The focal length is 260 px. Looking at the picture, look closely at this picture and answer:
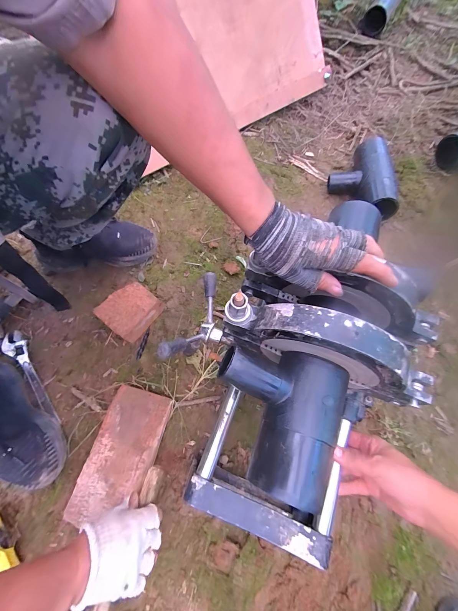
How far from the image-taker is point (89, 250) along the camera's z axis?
620 mm

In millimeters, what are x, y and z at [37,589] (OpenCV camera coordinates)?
(-205, 304, 279)

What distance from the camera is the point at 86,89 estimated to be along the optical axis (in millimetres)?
251

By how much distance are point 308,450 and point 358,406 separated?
0.183 metres

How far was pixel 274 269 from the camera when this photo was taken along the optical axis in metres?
0.312

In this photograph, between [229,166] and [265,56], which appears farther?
[265,56]

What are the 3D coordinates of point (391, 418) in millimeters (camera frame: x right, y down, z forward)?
(351, 245, 564)

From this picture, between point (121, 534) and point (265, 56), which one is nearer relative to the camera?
point (121, 534)

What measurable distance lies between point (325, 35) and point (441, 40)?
56.1 cm

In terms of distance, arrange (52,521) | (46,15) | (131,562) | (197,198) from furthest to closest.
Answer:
(197,198) > (52,521) > (131,562) > (46,15)

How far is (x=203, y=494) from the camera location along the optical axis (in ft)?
1.207

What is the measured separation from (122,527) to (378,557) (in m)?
0.459

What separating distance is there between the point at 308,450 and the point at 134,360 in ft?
1.439

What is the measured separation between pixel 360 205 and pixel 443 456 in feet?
1.743

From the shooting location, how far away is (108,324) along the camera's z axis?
56.1 centimetres

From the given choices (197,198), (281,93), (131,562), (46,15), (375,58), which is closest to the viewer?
(46,15)

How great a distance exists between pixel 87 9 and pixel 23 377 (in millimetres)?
636

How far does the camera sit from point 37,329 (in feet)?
2.019

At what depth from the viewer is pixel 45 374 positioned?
0.572m

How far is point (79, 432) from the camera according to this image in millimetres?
534

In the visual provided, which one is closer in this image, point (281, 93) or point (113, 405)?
point (113, 405)

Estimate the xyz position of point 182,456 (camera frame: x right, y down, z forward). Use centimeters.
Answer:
(-9.4, 30.8, 53.0)

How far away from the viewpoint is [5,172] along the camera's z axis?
0.983 ft
